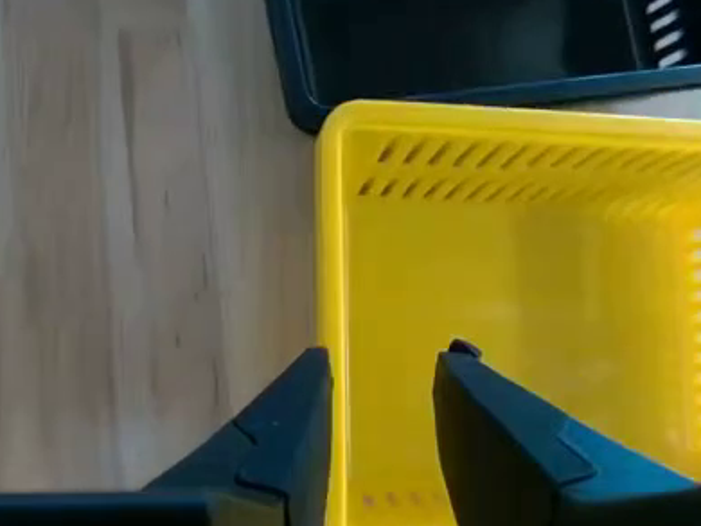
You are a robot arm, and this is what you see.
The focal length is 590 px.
the black basket at pixel (502, 26) vertical alignment error from the tool axis, hand camera - Up 2.7 in
L/R of the yellow basket at pixel (646, 252) w.r.t. gripper - Right
the black basket at pixel (502, 26) side relative to gripper (left/right) - Right
axial distance tip to the black basket at pixel (502, 26) - 7.8 in
jaw tips to the yellow basket at pixel (646, 252) forward along the gripper's axis - 6.5 in
